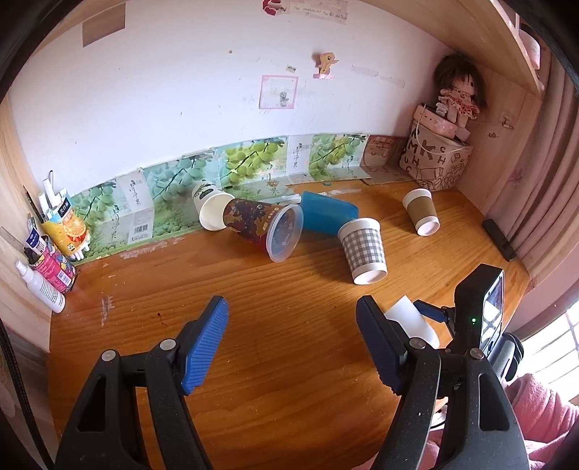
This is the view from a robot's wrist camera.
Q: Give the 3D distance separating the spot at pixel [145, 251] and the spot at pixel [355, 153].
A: 0.528 metres
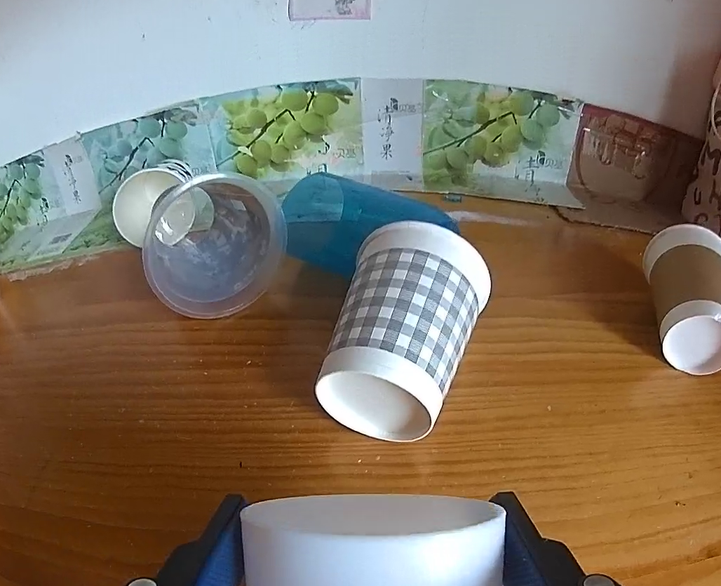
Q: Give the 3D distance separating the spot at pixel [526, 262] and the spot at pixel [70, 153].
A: 0.487 metres
